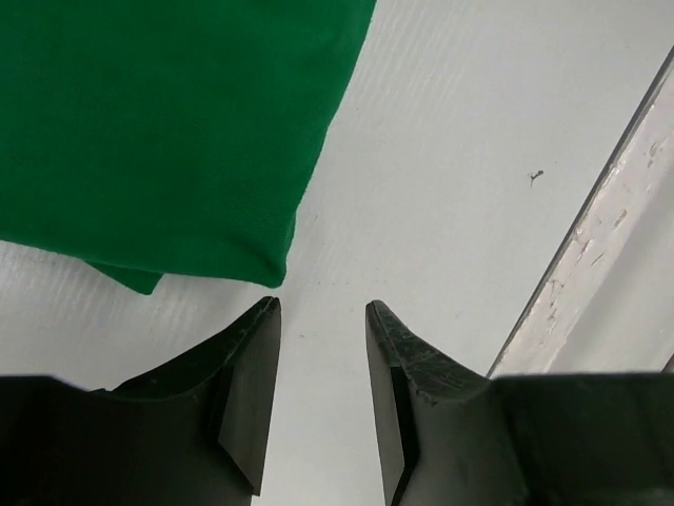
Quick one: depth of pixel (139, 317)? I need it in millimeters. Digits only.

169

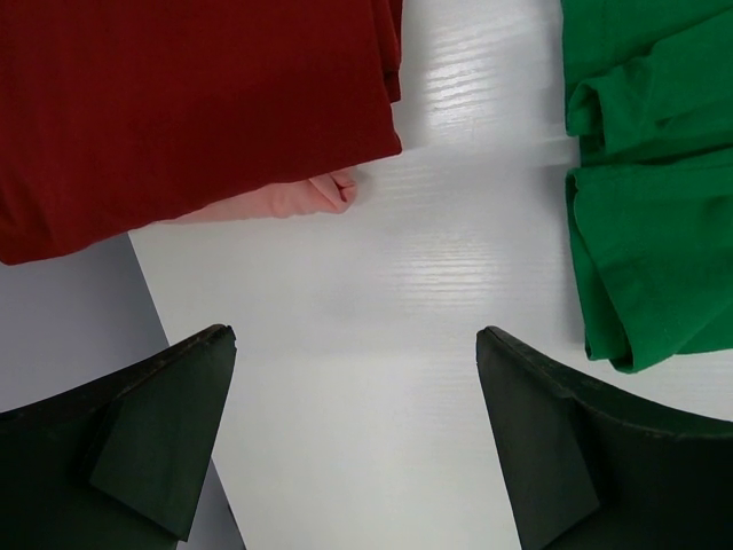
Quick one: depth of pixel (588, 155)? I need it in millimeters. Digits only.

193

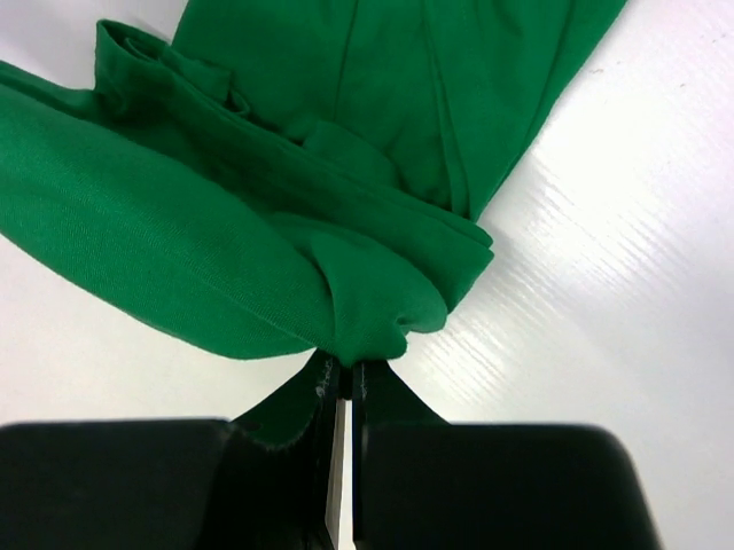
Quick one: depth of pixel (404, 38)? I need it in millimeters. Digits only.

200

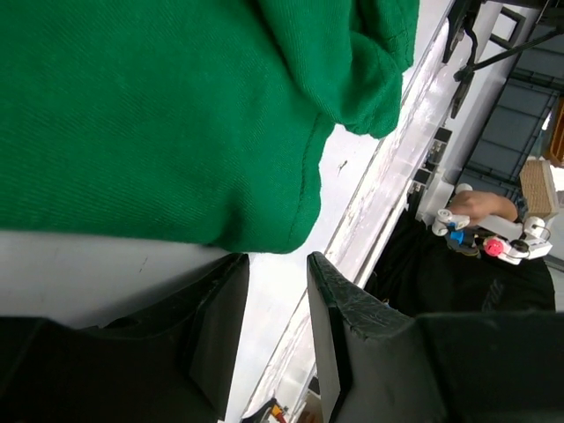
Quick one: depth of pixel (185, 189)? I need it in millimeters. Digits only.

78

